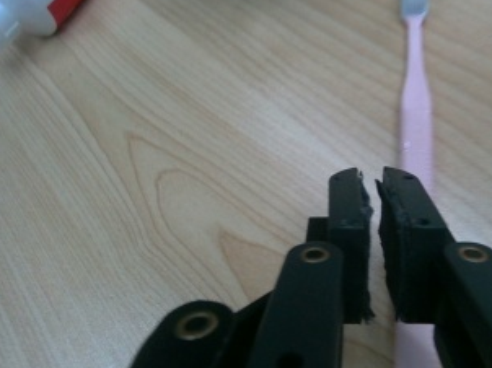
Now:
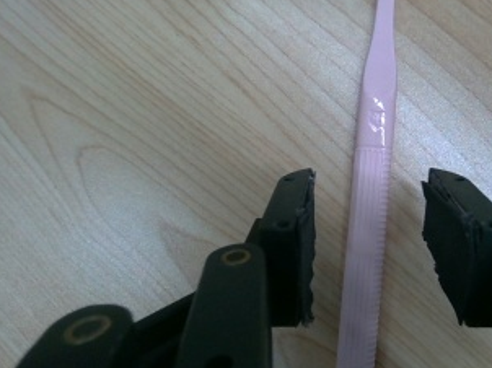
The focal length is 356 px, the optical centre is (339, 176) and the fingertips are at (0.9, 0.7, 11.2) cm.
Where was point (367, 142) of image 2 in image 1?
[409, 151]
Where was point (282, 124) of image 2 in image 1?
[334, 144]
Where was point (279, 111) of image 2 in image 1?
[330, 135]
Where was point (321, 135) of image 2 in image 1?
[368, 151]
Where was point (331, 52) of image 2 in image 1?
[373, 91]
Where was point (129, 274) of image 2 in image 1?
[185, 280]
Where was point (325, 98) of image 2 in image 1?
[369, 123]
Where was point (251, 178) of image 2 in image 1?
[305, 188]
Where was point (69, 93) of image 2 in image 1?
[160, 133]
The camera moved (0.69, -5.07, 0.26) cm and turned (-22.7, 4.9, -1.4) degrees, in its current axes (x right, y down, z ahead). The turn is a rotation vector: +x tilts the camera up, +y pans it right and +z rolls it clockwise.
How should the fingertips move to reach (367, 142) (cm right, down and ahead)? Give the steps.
In image 1: (409, 151)
Lens distortion: small
Corrected for the turn = (409, 151) rotated by (22.7, -4.9, 1.4) degrees = (386, 0)
Disparity in y = 0 - 142 = -142 px
Pixels from centre = 0 - 176 = -176 px
Depth = (focal length * move down - pixels from centre * move ahead) / disparity = (356 * (-5.07) - (-176) * 0.26) / (-142) = (-1804.92 - (-45.76)) / (-142) = -1759.16 / (-142) = 12.4 cm
Right of the camera = (x - centre x) * depth / focal length = (367 - 339) * 12.4 / 356 = 1.0 cm
Down from the camera = (y - centre y) * depth / focal length = (142 - 176) * 12.4 / 356 = -1.2 cm
From the fingertips = (right, down, depth) - fingertips = (1.0, -1.2, 12.4) - (0.9, 0.7, 11.2) = (0.1, -1.9, 1.2) cm
Between the fingers? no
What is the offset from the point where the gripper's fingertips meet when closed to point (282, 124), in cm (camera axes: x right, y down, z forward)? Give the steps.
In image 1: (334, 144)
Lens distortion: small
Corrected for the turn = (334, 144) rotated by (22.7, -4.9, 1.4) degrees = (303, -13)
Disparity in y = -13 - 124 = -137 px
Pixels from centre = -13 - 176 = -189 px
Depth = (focal length * move down - pixels from centre * move ahead) / disparity = (356 * (-5.07) - (-189) * 0.26) / (-137) = (-1804.92 - (-49.14)) / (-137) = -1755.78 / (-137) = 12.8 cm
Right of the camera = (x - centre x) * depth / focal length = (282 - 339) * 12.8 / 356 = -2.0 cm
Down from the camera = (y - centre y) * depth / focal length = (124 - 176) * 12.8 / 356 = -1.9 cm
From the fingertips = (right, down, depth) - fingertips = (-2.0, -1.9, 12.8) - (0.9, 0.7, 11.2) = (-2.9, -2.6, 1.6) cm
Between the fingers? no
